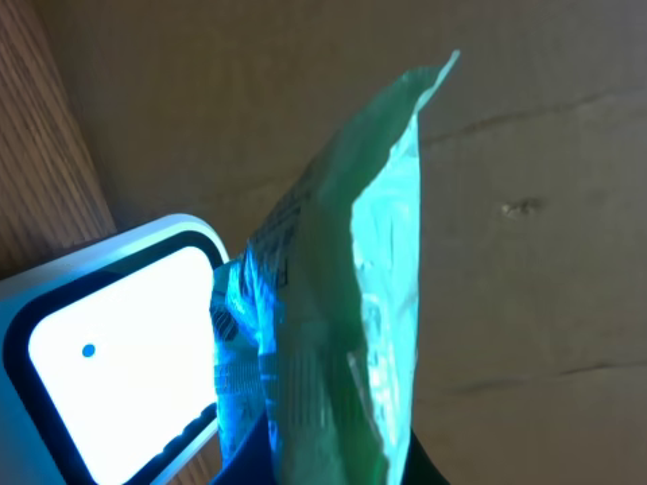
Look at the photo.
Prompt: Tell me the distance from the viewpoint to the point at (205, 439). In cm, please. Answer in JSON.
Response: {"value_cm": 16.3}

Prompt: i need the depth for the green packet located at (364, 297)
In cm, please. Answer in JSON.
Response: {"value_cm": 6.3}

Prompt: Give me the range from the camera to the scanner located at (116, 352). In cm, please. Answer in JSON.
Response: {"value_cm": 14.1}

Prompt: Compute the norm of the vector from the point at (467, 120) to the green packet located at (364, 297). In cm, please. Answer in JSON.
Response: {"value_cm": 18.1}

